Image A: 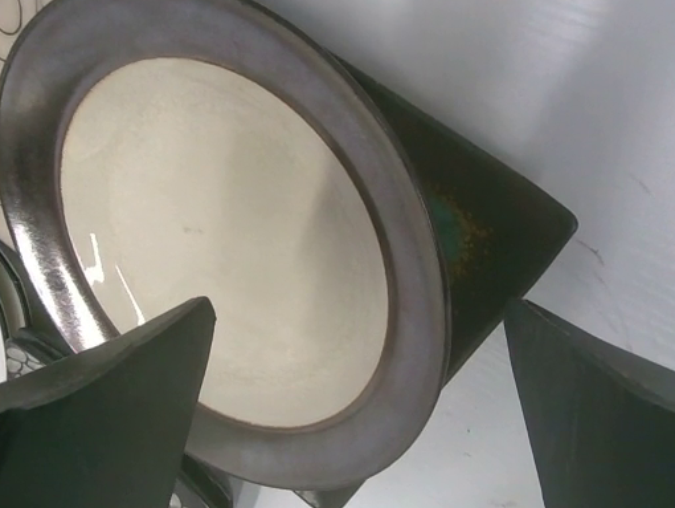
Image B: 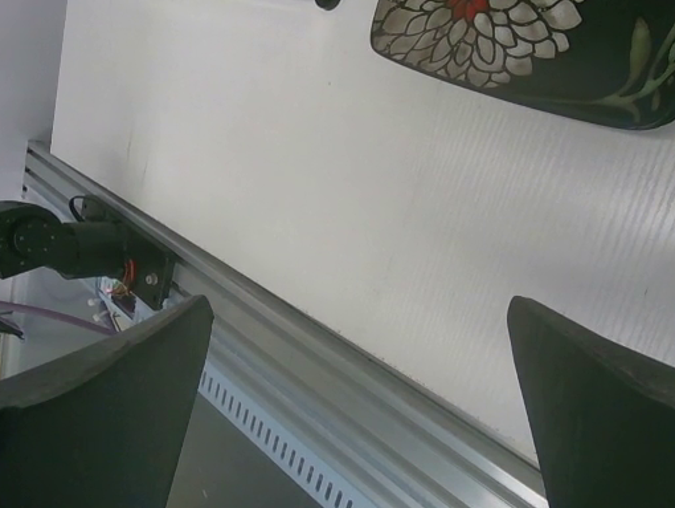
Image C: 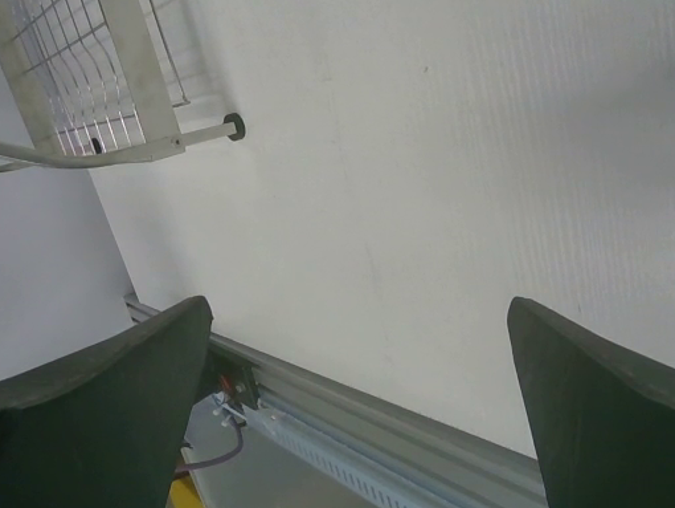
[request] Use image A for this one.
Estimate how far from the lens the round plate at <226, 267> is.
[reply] 23.1 centimeters.
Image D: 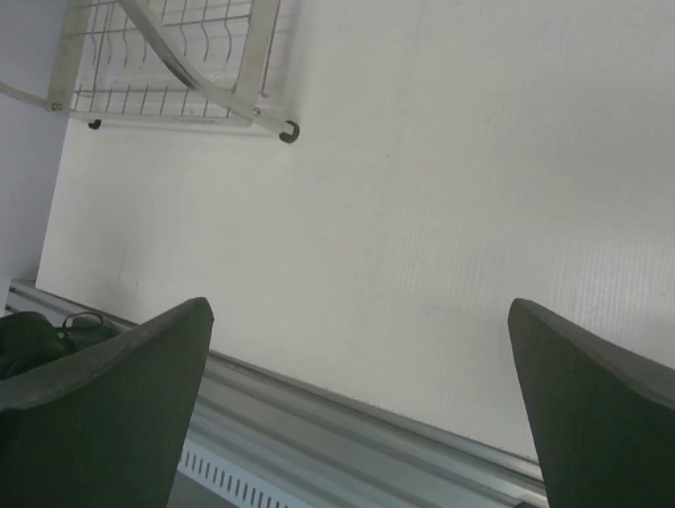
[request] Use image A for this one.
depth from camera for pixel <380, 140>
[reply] 15.2 centimeters.
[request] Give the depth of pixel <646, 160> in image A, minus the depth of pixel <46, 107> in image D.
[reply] -55.1 centimeters.
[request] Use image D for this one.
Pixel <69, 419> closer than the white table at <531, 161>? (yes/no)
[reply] Yes.
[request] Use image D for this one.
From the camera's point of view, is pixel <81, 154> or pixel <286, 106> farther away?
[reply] Pixel <81, 154>.
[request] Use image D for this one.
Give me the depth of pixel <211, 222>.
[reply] 60.4 centimeters.
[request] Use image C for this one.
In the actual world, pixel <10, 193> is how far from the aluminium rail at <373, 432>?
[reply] 67.3 centimeters.
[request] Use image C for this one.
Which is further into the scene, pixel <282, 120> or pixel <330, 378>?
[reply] Pixel <330, 378>.
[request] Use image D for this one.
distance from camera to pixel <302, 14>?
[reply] 55.8 centimeters.
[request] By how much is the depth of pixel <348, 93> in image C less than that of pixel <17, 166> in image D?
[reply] 48.4 centimeters.
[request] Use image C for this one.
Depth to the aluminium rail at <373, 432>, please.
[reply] 48.0 centimeters.
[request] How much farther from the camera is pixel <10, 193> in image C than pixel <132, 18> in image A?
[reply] 62.4 centimeters.
